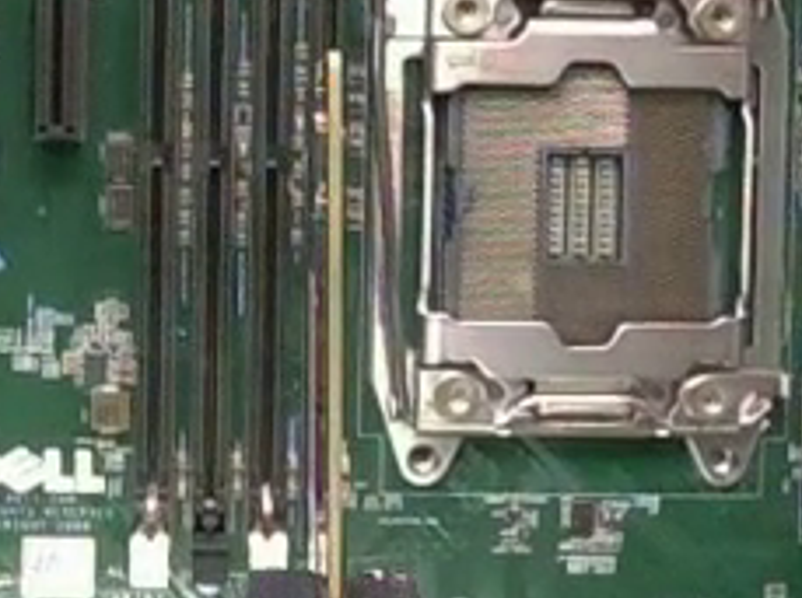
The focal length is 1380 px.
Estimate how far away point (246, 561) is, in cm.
24.7
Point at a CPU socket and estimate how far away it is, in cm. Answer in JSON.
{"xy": [583, 176], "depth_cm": 25.4}
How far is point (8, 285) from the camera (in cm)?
25.3
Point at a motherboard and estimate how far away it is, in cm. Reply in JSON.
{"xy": [225, 99], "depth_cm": 24.9}
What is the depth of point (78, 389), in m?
0.254
